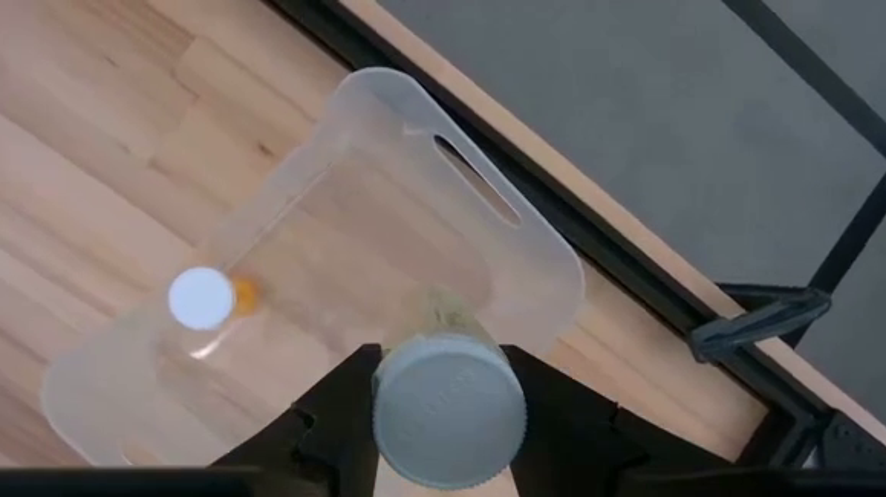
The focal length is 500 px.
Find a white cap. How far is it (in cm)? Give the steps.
Pixel: (450, 404)
Edge pixels: (449, 335), (449, 488)
Size in pixels = 488 - 335 = 153 px
Actual size ≈ 2.6 cm
Distance from the camera = focal length · actual size / size in pixels = 500 · 2.6 / 153 = 8.5 cm
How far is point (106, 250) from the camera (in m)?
0.264
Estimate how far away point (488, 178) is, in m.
0.219
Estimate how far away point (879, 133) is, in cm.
128.4
